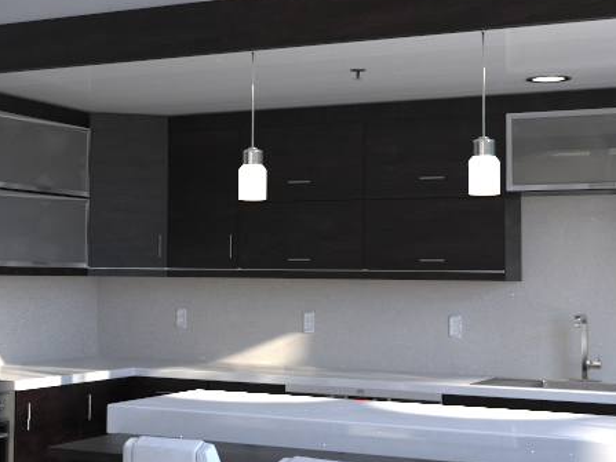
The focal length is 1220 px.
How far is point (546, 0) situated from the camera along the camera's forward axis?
4.00m

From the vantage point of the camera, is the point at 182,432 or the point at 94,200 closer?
the point at 182,432

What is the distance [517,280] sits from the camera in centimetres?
630

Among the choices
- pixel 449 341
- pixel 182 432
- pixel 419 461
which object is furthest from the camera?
pixel 449 341

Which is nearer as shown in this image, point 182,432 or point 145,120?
point 182,432

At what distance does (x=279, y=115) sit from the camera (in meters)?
6.58

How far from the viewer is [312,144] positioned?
650 cm

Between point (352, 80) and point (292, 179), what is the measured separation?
39.2 inches

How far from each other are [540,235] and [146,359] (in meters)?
2.37

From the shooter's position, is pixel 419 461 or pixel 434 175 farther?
pixel 434 175

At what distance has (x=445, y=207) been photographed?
620cm

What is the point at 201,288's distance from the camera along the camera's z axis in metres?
7.10

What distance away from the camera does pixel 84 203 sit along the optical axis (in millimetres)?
6614

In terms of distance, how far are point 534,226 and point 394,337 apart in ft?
3.08

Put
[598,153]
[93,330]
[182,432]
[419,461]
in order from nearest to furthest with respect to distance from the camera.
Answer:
[419,461] < [182,432] < [598,153] < [93,330]

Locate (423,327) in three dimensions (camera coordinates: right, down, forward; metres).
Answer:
(0.60, 0.51, 6.57)

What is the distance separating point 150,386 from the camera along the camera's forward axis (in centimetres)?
645

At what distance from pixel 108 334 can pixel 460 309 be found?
2.18 m

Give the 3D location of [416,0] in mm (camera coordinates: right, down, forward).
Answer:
(364, -776, 4163)

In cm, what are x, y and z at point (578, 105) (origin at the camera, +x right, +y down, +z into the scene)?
(127, -60, 597)

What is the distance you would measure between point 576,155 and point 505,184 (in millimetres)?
365

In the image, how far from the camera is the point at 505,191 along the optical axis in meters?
6.09

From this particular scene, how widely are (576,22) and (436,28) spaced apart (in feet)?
1.95
